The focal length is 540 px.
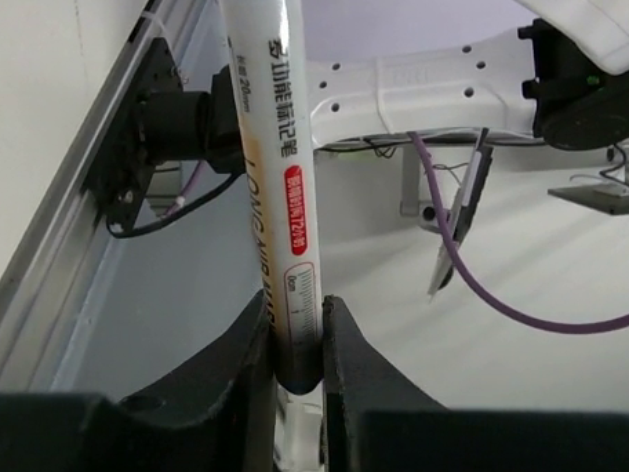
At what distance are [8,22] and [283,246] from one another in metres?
0.331

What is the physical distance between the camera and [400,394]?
80 millimetres

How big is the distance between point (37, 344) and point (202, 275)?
12.35 inches

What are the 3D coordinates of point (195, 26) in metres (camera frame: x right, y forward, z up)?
(-0.142, 0.644, 0.248)

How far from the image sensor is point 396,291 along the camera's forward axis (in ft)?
4.689

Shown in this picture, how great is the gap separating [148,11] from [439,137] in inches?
17.66

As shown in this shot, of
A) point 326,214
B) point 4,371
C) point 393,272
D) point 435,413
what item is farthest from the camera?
point 393,272

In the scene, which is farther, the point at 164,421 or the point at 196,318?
the point at 196,318

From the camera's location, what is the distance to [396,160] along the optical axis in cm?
103.0

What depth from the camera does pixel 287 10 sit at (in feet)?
0.246

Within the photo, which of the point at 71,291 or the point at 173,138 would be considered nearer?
the point at 71,291

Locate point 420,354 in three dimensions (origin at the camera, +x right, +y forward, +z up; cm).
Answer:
(33.6, 170.6, -37.5)

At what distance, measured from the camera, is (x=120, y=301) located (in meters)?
0.471

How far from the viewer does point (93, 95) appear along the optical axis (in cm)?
43.4

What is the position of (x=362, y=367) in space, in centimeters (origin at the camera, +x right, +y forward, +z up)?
(0.8, 9.2, -2.3)

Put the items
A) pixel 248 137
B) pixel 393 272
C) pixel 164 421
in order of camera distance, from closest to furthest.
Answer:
pixel 164 421 → pixel 248 137 → pixel 393 272

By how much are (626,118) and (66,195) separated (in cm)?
39.3

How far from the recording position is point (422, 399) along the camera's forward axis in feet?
0.258

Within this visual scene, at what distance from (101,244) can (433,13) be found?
0.516m

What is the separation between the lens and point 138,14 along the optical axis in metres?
0.510

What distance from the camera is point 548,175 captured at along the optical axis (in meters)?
1.036

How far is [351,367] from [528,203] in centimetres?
110.9

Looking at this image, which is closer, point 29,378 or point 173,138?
point 29,378
